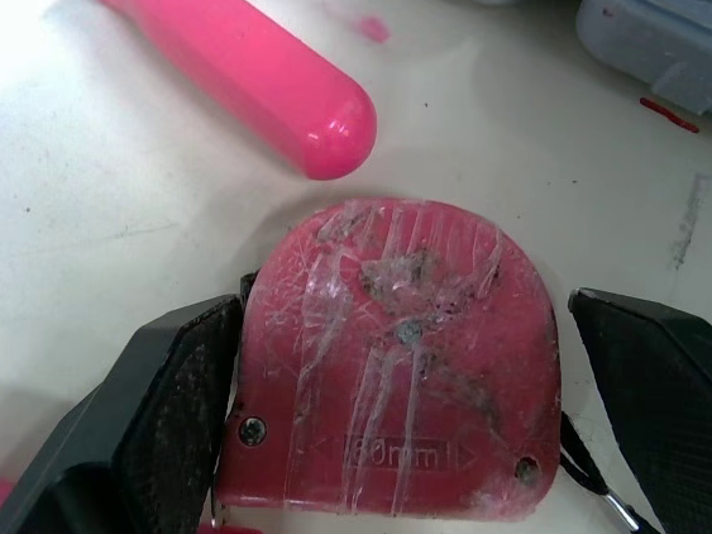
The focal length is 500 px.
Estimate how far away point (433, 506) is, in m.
0.077
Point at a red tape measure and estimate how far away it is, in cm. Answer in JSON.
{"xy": [393, 361], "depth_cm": 8.3}
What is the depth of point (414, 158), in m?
0.110
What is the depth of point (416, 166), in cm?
11.0
